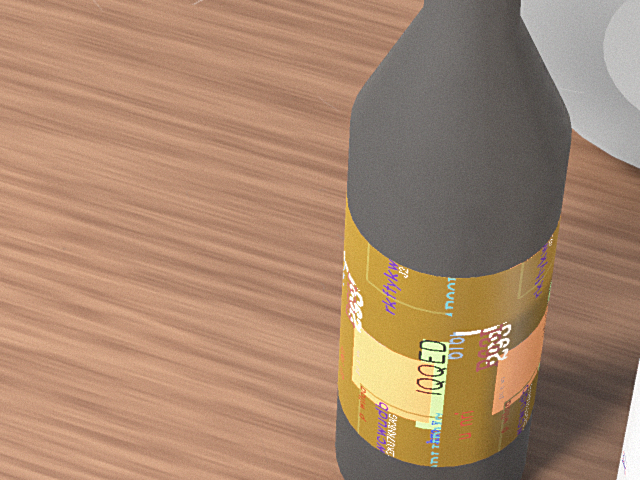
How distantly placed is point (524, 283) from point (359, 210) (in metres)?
0.064

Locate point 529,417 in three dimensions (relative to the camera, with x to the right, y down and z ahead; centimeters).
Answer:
(8.0, 6.8, 96.6)

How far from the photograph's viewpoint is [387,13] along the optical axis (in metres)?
1.168

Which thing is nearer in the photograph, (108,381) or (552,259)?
(552,259)

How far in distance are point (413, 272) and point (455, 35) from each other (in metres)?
0.097

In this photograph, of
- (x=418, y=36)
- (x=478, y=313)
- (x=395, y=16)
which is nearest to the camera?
(x=418, y=36)

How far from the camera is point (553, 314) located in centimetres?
105.2

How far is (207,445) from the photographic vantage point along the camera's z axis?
3.294 ft

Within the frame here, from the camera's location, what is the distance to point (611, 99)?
112.4cm

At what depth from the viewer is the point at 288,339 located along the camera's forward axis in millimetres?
1040

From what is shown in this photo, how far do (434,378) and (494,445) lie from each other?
54 millimetres

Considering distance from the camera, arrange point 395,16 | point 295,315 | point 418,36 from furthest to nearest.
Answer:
1. point 395,16
2. point 295,315
3. point 418,36

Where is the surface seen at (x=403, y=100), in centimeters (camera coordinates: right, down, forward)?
(2.8, -4.6, 83.4)

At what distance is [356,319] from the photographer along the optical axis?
91.5 centimetres

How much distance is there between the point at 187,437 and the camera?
1.006 metres

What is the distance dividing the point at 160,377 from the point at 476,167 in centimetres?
23.8

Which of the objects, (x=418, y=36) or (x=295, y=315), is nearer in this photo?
(x=418, y=36)

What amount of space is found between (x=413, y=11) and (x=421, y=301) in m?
0.316

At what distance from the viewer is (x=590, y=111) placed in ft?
3.647

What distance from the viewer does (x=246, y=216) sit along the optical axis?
1084 millimetres

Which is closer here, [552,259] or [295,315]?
[552,259]

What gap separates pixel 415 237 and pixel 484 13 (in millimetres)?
91

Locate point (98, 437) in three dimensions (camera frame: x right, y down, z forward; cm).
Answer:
(-8.8, 7.9, 100.5)
